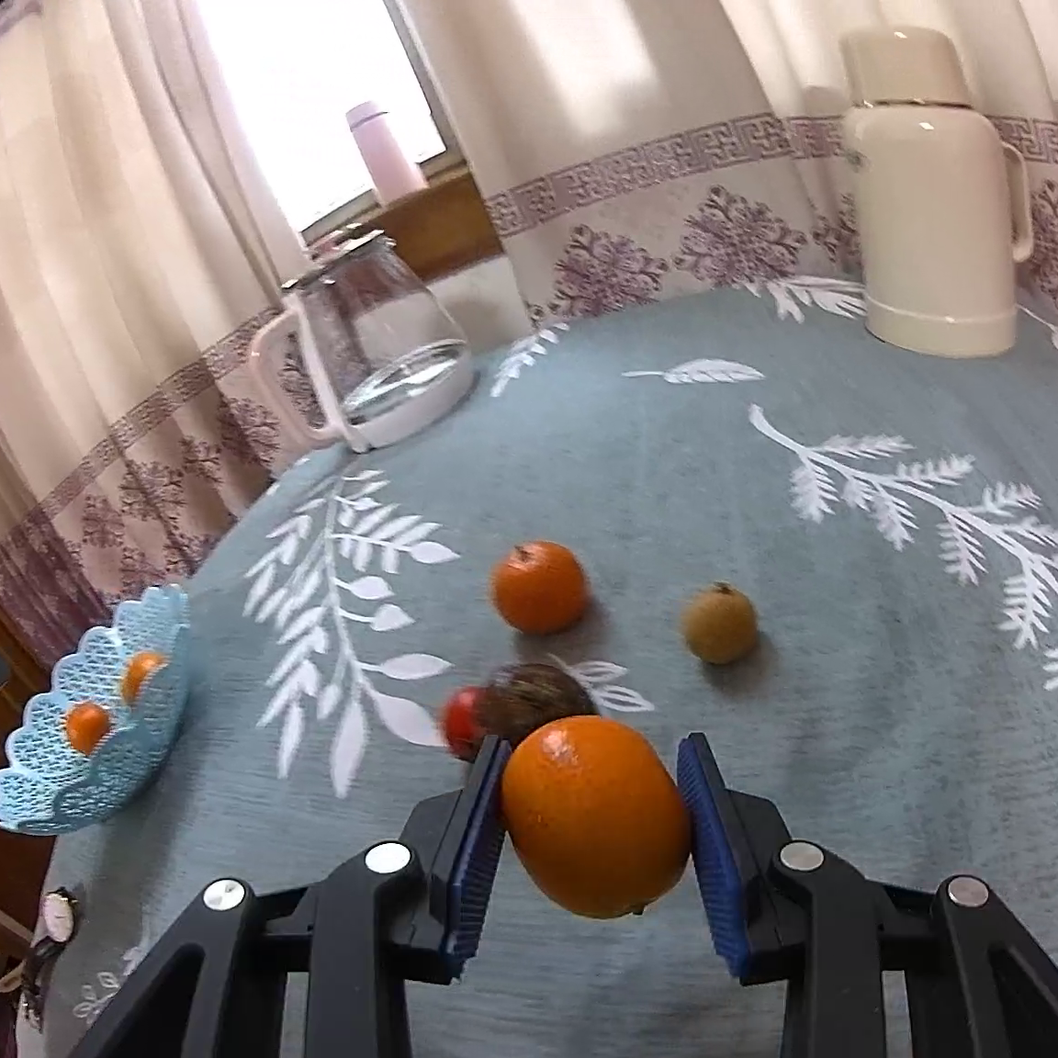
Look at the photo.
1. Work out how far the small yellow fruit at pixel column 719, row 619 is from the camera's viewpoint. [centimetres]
Roughly 19.3 cm from the viewpoint.
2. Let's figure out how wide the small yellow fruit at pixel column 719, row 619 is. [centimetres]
I'd say 2.7 cm.
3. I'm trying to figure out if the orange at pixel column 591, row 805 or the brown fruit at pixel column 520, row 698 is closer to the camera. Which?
The nearer one is the orange.
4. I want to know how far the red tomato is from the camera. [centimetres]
Its depth is about 19.3 cm.
